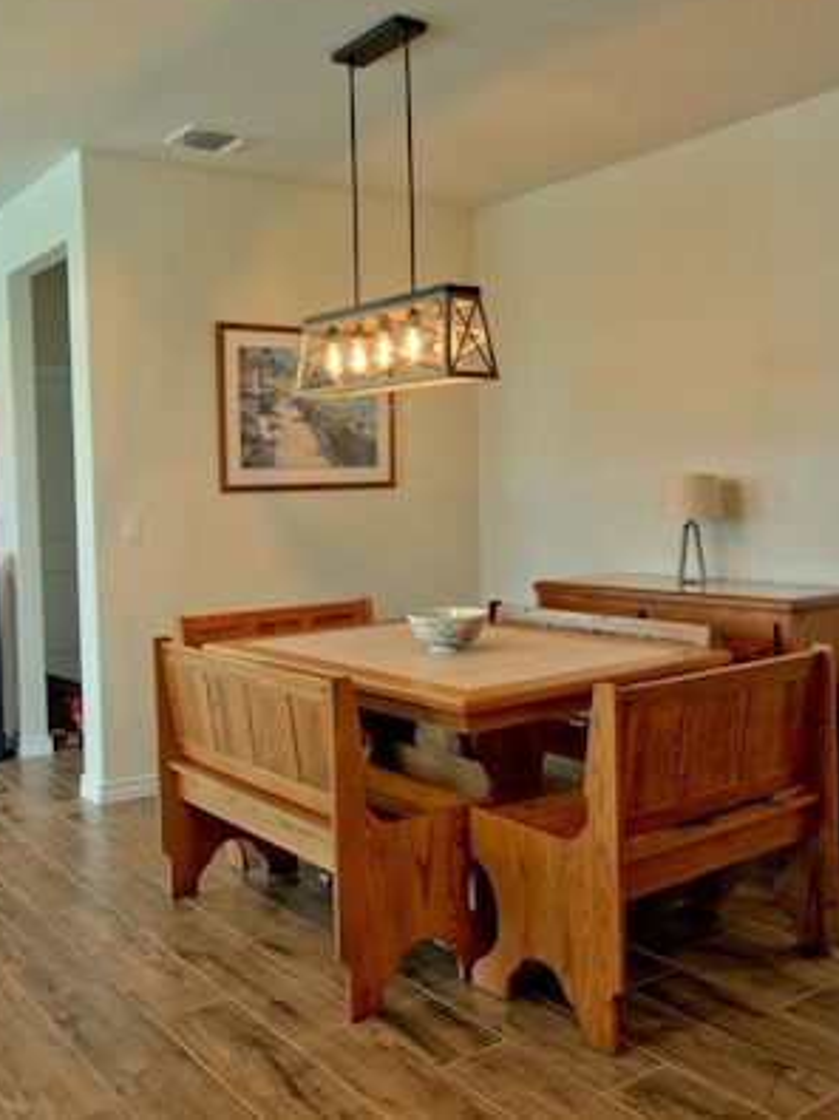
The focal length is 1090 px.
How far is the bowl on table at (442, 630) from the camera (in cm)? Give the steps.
Edge pixels: (406, 617), (487, 617)
Physical size ≈ 23.8 cm
Apparent size = 487 - 406 = 81 px
Depth = focal length · physical size / apparent size = 1090 · 23.8 / 81 = 320.3 cm
